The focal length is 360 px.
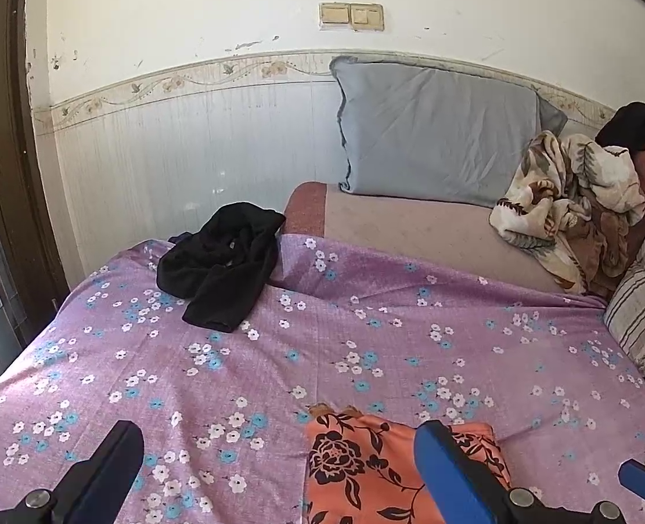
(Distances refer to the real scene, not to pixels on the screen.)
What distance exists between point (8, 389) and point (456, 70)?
1.26 m

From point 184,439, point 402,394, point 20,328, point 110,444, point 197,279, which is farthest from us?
point 20,328

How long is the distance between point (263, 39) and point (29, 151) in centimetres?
81.9

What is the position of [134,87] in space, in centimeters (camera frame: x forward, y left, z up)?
(90.5, 55.0, 57.5)

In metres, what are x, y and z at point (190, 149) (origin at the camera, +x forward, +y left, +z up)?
(0.986, 0.380, 0.351)

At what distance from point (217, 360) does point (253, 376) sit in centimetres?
7.8

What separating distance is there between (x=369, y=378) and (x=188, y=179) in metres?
0.81

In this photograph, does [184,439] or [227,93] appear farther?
[227,93]

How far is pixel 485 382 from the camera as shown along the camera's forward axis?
0.54 metres

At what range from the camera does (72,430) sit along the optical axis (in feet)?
1.26

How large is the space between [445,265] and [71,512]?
2.545 feet

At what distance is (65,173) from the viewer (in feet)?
3.30

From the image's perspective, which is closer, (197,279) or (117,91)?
(197,279)

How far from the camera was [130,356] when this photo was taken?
565 millimetres

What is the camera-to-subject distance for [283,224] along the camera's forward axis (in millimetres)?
841

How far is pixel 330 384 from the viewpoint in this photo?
1.745ft

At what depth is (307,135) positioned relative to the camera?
96.3 centimetres

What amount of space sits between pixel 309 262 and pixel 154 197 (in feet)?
2.01

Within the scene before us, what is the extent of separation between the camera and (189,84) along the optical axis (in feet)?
2.98

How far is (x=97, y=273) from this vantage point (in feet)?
2.72

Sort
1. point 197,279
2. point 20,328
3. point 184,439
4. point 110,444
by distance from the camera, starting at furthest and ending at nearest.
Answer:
point 20,328 → point 197,279 → point 184,439 → point 110,444

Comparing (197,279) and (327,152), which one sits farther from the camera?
(327,152)

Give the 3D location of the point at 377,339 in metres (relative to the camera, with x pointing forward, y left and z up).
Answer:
(0.640, -0.102, -0.139)
